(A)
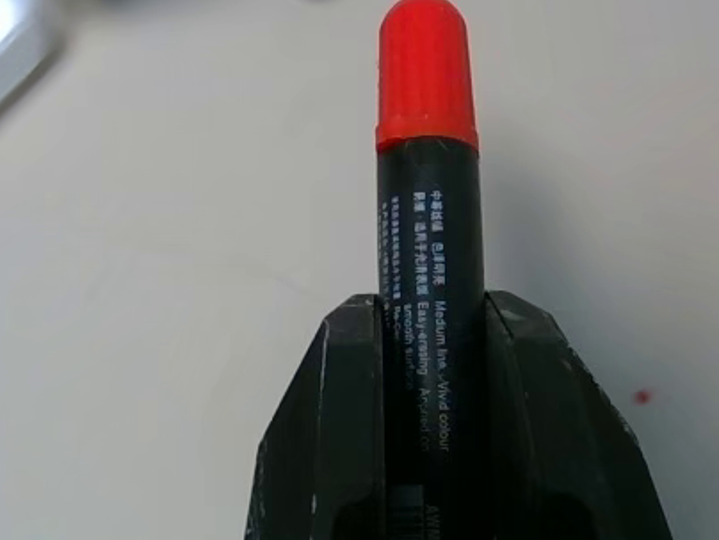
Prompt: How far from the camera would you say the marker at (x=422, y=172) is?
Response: 11.3 cm

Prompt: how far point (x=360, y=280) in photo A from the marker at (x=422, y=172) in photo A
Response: 9.6 cm

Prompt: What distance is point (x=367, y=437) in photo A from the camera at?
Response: 8.3 cm

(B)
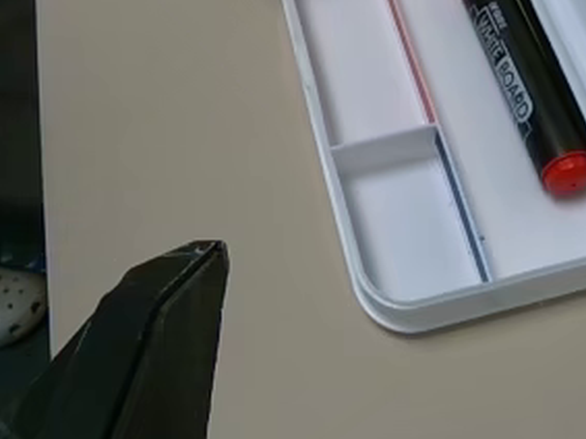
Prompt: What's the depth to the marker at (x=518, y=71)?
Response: 26.0 cm

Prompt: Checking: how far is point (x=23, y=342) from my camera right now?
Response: 111.4 cm

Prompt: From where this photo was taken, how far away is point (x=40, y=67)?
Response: 32.0 cm

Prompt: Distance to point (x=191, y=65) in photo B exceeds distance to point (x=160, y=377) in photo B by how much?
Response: 21.3 cm

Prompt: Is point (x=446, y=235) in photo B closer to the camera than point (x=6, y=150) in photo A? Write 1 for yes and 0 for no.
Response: 0

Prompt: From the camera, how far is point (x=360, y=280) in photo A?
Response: 20.6 cm

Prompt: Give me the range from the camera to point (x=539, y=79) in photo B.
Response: 25.6 cm

